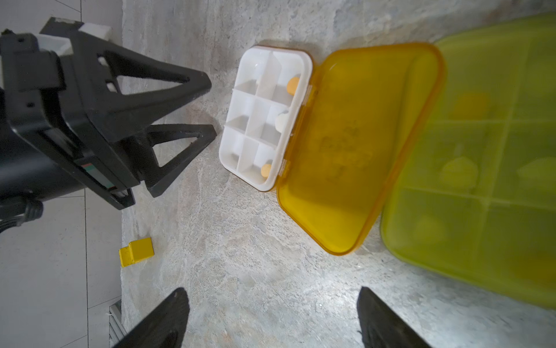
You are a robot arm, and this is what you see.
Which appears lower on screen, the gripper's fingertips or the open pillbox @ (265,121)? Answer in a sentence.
In the image, the gripper's fingertips appear lower than the open pillbox @ (265,121).
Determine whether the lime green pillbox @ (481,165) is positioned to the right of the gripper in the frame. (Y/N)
Y
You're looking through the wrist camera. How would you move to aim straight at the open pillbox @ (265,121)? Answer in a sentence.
In the wrist camera view, aligning the jaws with the open pillbox @ (265,121) takes a move of 1 centimetre left and 6 centimetres up.
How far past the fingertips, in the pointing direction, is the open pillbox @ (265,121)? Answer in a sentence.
Depth-wise, along the approach, the open pillbox @ (265,121) lies in front of the fingers by 11 centimetres.
